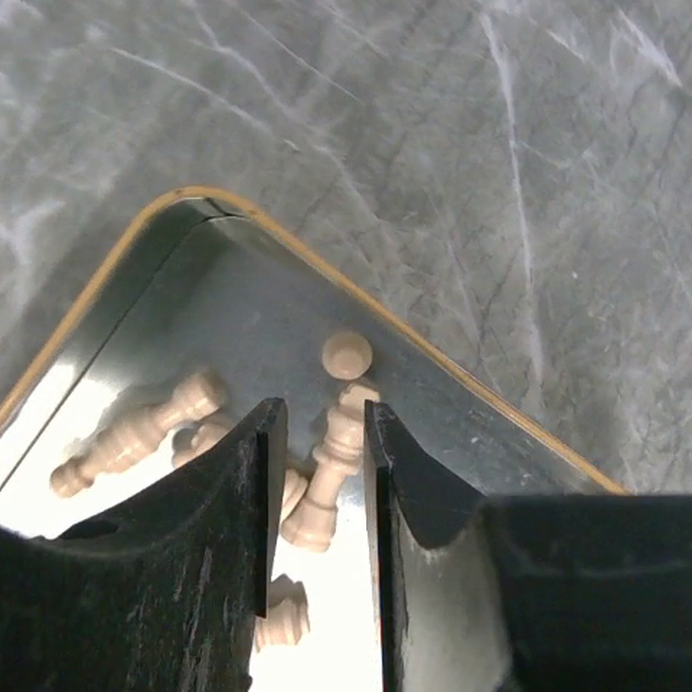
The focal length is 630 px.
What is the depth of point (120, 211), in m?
0.21
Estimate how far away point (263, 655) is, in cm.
21.6
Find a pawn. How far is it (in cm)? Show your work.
Location: (127, 443)
Opposite edges: (55, 490), (218, 382)
Size in the image = √((218 - 55)² + (490 - 382)²) = 196 px
True size ≈ 6.1 cm
Distance = focal length · true size / size in the image = 630 · 6.1 / 196 = 19.6 cm
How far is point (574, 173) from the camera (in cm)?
21.3
